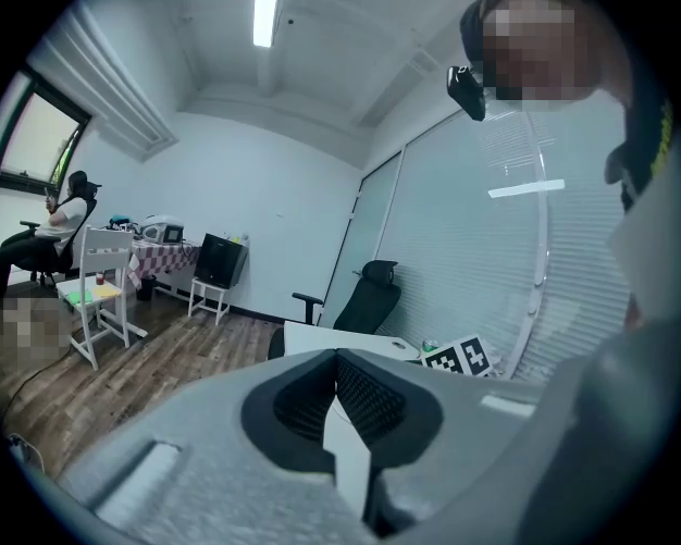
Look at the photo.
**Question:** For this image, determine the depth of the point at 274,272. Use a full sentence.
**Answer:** The distance between the lens and the point at 274,272 is 206.5 centimeters.

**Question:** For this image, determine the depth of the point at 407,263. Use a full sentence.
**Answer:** The distance between the lens and the point at 407,263 is 103.4 centimeters.

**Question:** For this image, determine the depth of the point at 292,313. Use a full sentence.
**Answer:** The distance between the lens and the point at 292,313 is 221.0 centimeters.

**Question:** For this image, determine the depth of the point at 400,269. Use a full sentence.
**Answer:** The distance between the lens and the point at 400,269 is 107.4 centimeters.

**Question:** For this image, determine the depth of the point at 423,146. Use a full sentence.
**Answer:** The distance between the lens and the point at 423,146 is 110.3 centimeters.

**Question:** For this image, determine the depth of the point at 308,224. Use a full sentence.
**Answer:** The distance between the lens and the point at 308,224 is 212.5 centimeters.

